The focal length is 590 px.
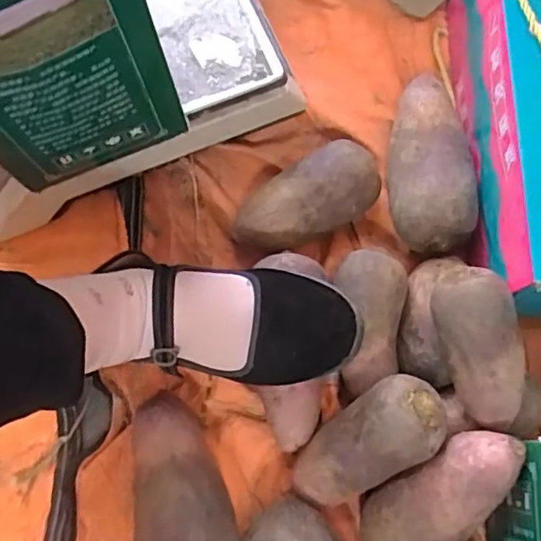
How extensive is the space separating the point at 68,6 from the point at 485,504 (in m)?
0.415

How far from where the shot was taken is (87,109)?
0.384 meters

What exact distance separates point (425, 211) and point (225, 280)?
181mm

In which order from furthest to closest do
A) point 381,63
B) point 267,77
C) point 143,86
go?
point 381,63 > point 267,77 > point 143,86

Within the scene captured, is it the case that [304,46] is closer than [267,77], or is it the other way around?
[267,77]

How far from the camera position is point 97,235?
0.587m

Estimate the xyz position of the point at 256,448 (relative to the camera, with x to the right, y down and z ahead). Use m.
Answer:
(-0.011, 0.155, 0.522)

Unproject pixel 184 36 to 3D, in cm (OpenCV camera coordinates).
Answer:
(-7.3, -20.2, 50.4)

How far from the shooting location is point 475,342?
42.9 cm

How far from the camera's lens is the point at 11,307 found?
32.6 centimetres

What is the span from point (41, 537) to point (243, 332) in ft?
0.829

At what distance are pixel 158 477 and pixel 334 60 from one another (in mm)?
432

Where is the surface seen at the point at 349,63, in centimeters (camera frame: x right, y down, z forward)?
(8.2, -21.4, 59.9)

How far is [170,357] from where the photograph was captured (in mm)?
441

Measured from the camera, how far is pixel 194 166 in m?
0.578

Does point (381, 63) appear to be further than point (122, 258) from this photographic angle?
Yes

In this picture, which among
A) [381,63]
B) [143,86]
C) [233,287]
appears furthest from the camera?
[381,63]

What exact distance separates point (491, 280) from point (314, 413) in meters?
0.177

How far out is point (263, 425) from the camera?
20.60 inches

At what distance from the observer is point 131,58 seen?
357 millimetres

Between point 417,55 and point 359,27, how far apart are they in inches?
2.96

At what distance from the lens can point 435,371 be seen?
1.598 ft

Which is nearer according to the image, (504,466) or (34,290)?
(34,290)
